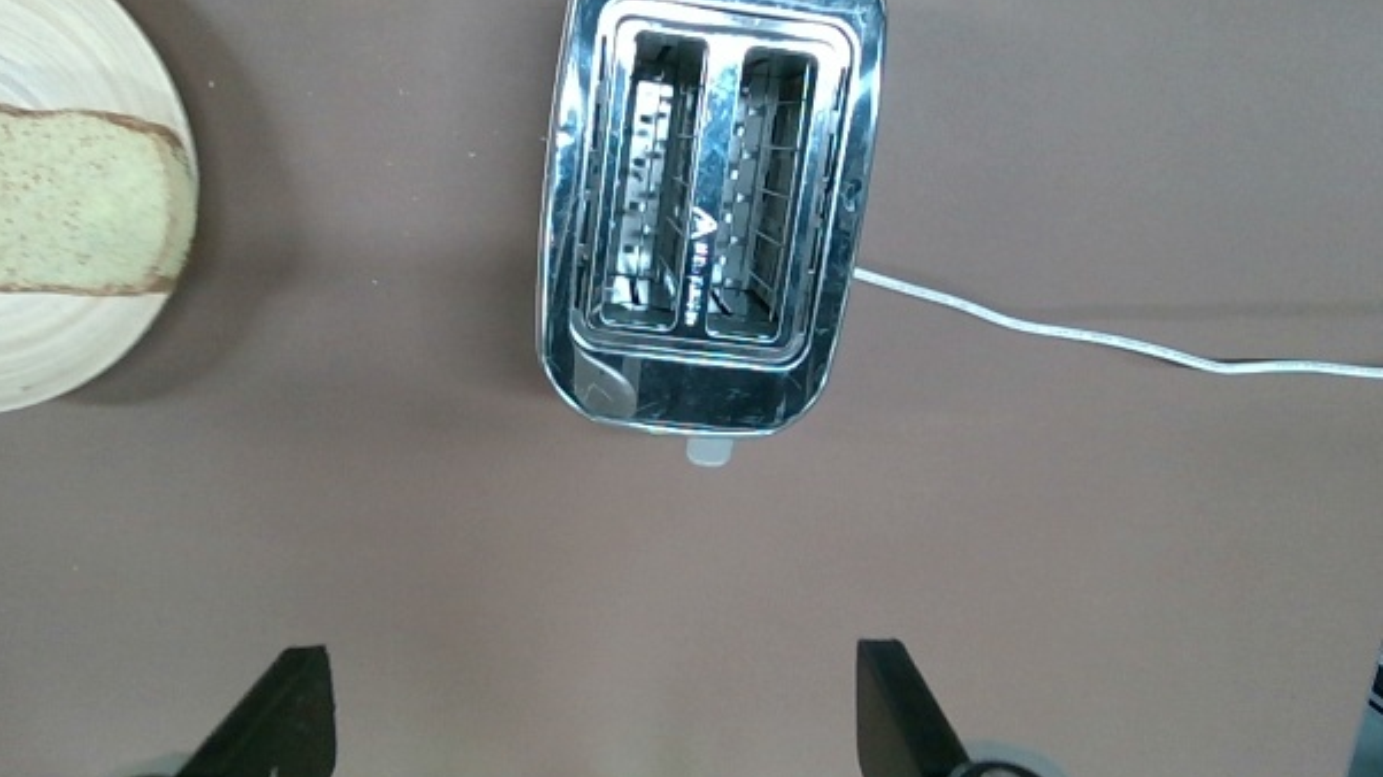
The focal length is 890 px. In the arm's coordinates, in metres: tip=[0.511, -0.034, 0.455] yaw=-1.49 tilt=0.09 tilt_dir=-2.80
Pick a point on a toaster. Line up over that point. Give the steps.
Toaster: at (713, 171)
Where the gripper would land: (611, 341)
Offset right in the image ≈ 0.051 m
Offset up in the image ≈ 0.082 m
Image right, in the arm's axes = (cos(yaw), sin(yaw)) = (cos(-1.49), sin(-1.49)) = (0.081, -0.997)
Image up, in the arm's axes = (-sin(yaw), cos(yaw)) = (0.997, 0.081)
Move = offset right × image right + offset up × image up = 0.051 × (0.081, -0.997) + 0.082 × (0.997, 0.081) = (0.086, -0.044) m
Goal = tip + move = (0.511, -0.034) + (0.086, -0.044) = (0.597, -0.078) m
Length of the move = √(0.086² + (-0.044)²) = 0.097 m
Lined up before the move (within 0.02 m)? 0.097 ≥ 0.02, so no
